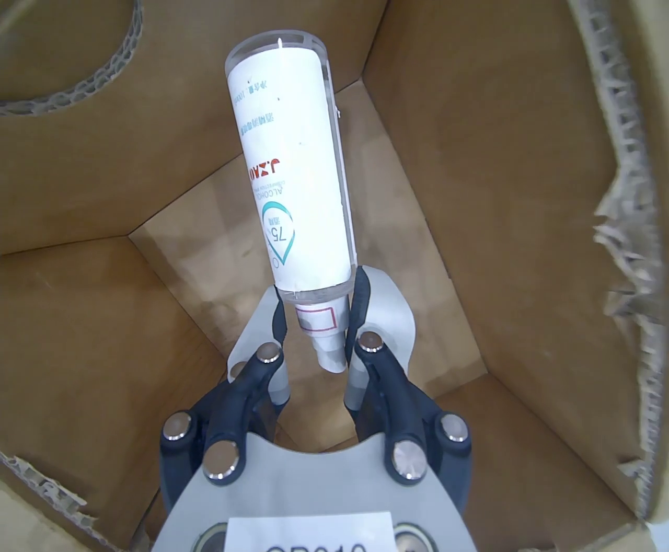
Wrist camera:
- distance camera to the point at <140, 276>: 20.5 cm
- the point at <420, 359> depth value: 25.3 cm
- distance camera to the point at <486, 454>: 20.0 cm
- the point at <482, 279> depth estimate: 17.7 cm
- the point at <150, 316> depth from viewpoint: 19.5 cm
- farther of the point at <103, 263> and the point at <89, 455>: the point at <103, 263>
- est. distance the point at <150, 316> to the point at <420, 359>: 24.2 cm
